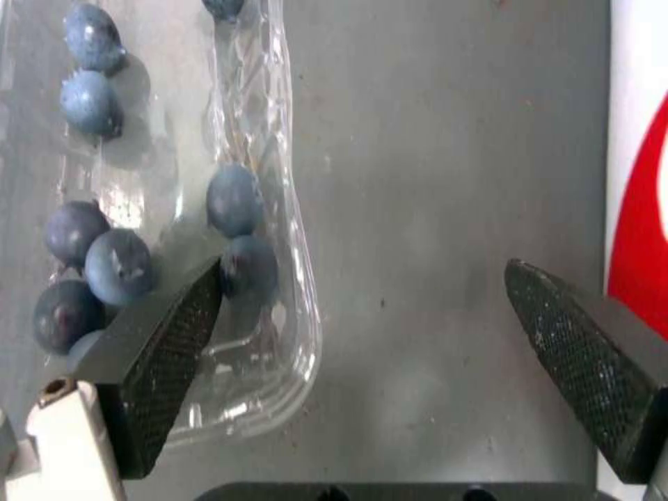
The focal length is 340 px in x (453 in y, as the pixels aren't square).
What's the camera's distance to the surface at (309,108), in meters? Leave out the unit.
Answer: 0.153
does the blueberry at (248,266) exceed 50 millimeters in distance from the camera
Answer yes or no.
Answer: Yes.
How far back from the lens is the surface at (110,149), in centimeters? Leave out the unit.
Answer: 14.1
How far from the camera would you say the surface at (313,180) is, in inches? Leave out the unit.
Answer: 5.7
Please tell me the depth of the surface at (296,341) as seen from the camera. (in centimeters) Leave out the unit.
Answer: 12.8
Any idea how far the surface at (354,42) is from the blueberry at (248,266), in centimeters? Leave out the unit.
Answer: 10.4
